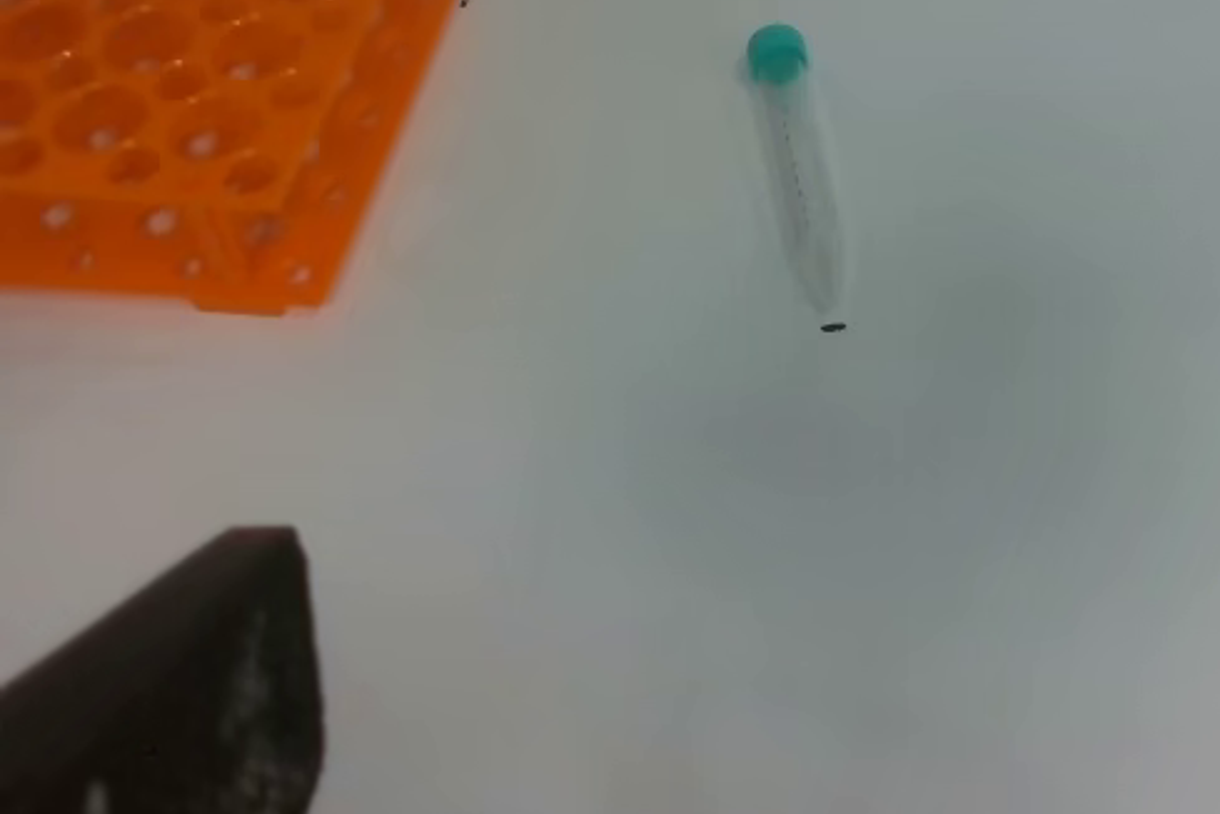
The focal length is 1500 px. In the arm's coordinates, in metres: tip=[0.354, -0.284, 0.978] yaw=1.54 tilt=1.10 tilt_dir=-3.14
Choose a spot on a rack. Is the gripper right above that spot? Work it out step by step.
Rack: pixel (175, 118)
Spot straight below the gripper: below the picture
Offset right in the picture ≈ -0.207 m
Offset up in the picture ≈ 0.279 m
Picture right, in the arm's axes = (cos(yaw), sin(yaw)) = (cos(1.54), sin(1.54)) = (0.031, 1.000)
Picture up, in the arm's axes = (-sin(yaw), cos(yaw)) = (-1.000, 0.031)
Move = offset right · picture right + offset up · picture up = -0.207 · (0.031, 1.000) + 0.279 · (-1.000, 0.031) = (-0.285, -0.198) m
Target = tip + move = (0.354, -0.284) + (-0.285, -0.198) = (0.069, -0.482) m
Length of the move = √((-0.285)² + (-0.198)²) = 0.347 m
Lined up (within 0.02 m)? 0.347 ≥ 0.02, so no
